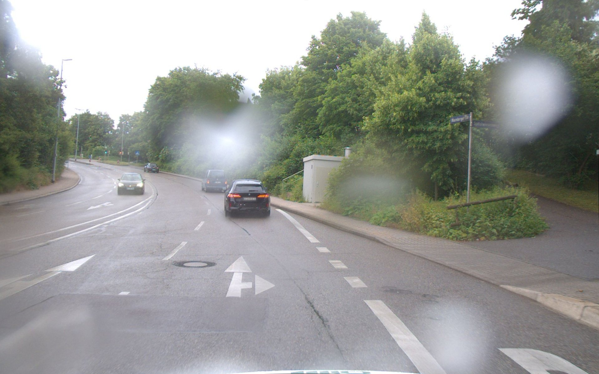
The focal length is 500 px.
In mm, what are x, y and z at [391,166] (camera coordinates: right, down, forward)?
(3408, -662, 19805)

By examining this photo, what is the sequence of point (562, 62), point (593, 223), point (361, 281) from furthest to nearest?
point (562, 62)
point (593, 223)
point (361, 281)

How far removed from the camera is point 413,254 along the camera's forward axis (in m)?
11.3

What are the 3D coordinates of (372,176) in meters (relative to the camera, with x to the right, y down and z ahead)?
(3.45, -0.35, 25.50)

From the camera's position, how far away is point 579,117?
2299 cm

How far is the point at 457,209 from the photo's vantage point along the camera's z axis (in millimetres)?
14789

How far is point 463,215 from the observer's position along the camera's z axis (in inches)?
582

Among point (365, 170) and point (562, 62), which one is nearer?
point (562, 62)

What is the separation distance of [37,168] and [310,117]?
22480mm

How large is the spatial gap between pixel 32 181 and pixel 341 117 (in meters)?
22.9

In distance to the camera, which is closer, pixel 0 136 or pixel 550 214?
pixel 550 214

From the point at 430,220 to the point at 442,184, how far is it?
4.00 m

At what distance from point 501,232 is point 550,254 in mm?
2977

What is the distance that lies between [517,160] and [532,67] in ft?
30.8

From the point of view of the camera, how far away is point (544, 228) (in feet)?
51.0

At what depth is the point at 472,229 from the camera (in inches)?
561

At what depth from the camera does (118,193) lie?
3627 centimetres

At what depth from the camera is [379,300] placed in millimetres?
7015

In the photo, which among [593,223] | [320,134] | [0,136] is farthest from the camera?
[320,134]

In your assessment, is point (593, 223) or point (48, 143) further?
point (48, 143)

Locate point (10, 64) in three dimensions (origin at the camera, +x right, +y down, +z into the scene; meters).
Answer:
(-15.95, -6.19, 27.30)

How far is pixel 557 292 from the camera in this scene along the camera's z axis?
716 centimetres

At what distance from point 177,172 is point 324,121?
44.2 m
